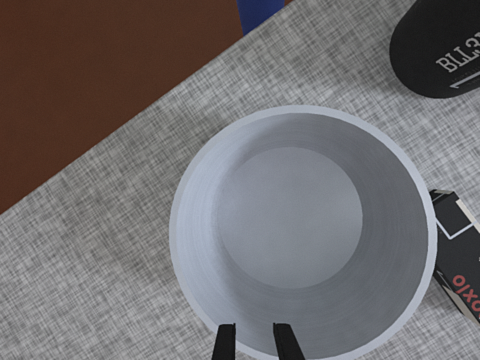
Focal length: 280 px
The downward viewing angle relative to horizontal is 83 deg.
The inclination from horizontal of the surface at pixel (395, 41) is 90 deg.
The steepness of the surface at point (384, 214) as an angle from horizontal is 77 deg.
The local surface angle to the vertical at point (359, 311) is 5 deg.
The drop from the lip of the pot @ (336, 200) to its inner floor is 0.069 m.
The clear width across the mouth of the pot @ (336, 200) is 0.137 m.
